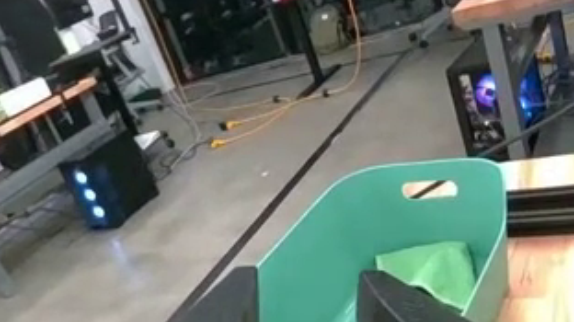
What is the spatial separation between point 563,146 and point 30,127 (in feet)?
9.62

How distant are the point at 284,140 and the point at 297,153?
338mm

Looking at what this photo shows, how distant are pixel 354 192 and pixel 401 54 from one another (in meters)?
4.48

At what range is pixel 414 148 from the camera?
10.254 feet

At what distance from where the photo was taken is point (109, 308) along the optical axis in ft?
9.03

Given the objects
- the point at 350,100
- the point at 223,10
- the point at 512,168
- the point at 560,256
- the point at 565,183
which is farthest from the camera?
the point at 223,10

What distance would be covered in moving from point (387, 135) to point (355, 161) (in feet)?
1.02

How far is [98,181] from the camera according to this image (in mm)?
3616

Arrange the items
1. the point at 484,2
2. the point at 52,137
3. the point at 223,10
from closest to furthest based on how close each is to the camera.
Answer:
the point at 484,2
the point at 52,137
the point at 223,10

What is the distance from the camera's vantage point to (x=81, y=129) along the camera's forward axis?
12.782ft

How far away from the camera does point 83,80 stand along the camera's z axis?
3.74m

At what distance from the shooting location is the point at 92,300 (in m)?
2.87

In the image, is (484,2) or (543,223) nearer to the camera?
(543,223)

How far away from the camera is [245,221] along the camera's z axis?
3092 mm

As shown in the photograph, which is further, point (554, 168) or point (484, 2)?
point (484, 2)

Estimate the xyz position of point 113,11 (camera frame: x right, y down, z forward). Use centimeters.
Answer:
(-141.6, -120.7, 484.3)

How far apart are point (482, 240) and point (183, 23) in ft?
17.59

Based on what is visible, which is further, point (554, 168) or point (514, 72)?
point (514, 72)

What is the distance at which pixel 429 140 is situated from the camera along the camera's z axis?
313.3 centimetres

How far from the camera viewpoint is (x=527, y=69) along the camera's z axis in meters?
2.17

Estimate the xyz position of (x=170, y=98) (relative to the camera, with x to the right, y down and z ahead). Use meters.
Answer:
(-1.122, -0.593, 5.701)

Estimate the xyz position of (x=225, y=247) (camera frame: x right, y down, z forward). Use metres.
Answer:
(-0.305, 0.426, 2.901)

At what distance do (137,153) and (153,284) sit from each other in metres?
1.28
